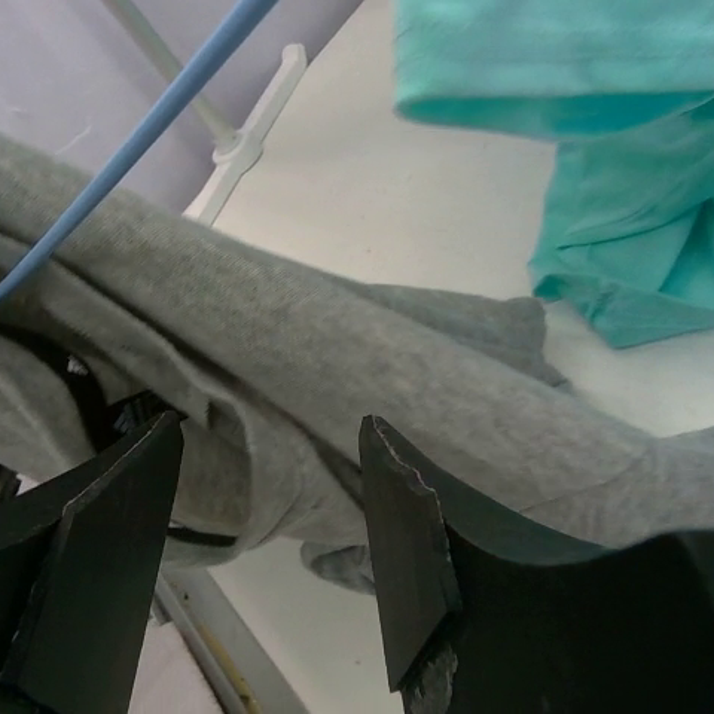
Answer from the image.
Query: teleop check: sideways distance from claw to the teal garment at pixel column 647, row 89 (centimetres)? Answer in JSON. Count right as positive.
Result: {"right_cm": 10.8}
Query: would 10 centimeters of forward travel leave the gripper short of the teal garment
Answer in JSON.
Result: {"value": false}
